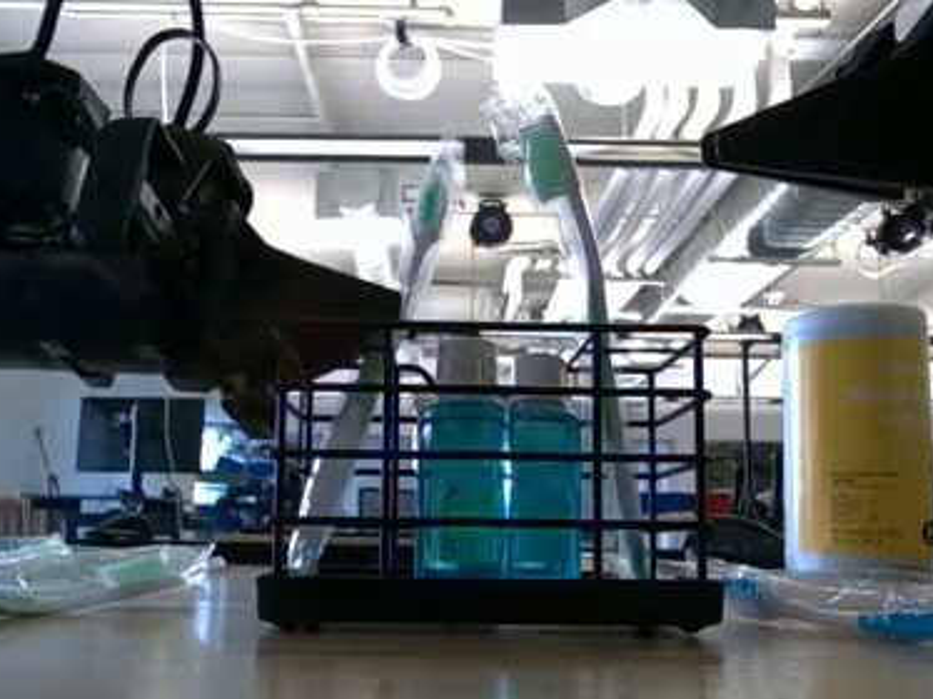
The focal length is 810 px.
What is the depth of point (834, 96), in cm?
25.1
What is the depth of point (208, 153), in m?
0.35
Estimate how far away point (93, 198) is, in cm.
26.2
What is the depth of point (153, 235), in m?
0.29
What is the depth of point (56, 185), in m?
0.36
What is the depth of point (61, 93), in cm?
36.0
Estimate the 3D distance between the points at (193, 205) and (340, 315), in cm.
9.4
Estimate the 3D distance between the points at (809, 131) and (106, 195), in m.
0.23
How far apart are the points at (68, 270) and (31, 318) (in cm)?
2.5
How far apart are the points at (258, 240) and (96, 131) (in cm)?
7.2
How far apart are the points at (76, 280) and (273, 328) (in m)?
0.09
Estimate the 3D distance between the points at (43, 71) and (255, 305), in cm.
14.9
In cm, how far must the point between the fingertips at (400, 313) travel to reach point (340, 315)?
3.0
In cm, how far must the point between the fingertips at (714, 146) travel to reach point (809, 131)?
3.1
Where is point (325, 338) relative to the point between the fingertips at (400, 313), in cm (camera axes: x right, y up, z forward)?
-3.3, -0.9, 1.4
